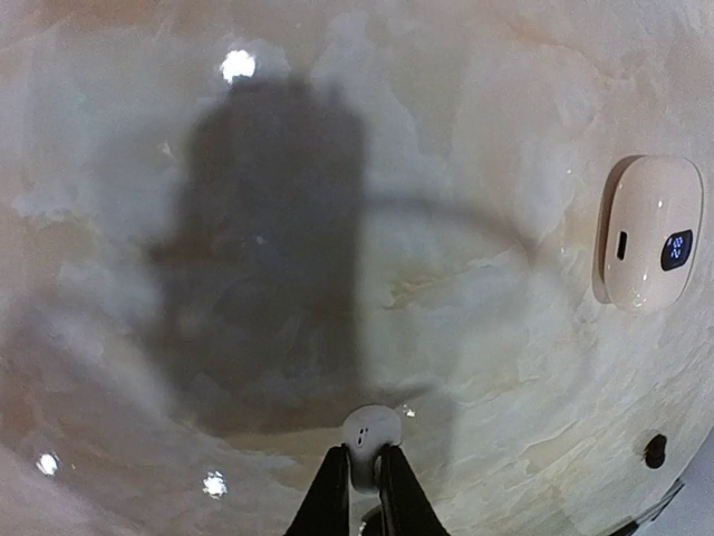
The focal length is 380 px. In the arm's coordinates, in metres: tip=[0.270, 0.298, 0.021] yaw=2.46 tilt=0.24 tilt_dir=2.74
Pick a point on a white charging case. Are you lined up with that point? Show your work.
White charging case: pixel (658, 200)
Spot straight below the gripper: (363, 462)
Error right in the picture ≈ 0.088 m
Error up in the picture ≈ 0.068 m
Picture right, in the arm's axes = (cos(yaw), sin(yaw)) = (cos(2.46), sin(2.46)) = (-0.777, 0.630)
Picture up, in the arm's axes = (-sin(yaw), cos(yaw)) = (-0.630, -0.777)
Move = error right × picture right + error up × picture up = 0.088 × (-0.777, 0.630) + 0.068 × (-0.630, -0.777) = (-0.111, 0.003) m
New position = tip + move = (0.270, 0.298) + (-0.111, 0.003) = (0.159, 0.301) m
Length of the move = √((-0.111)² + 0.003²) = 0.111 m
Lined up (within 0.02 m)? 0.111 ≥ 0.02, so no
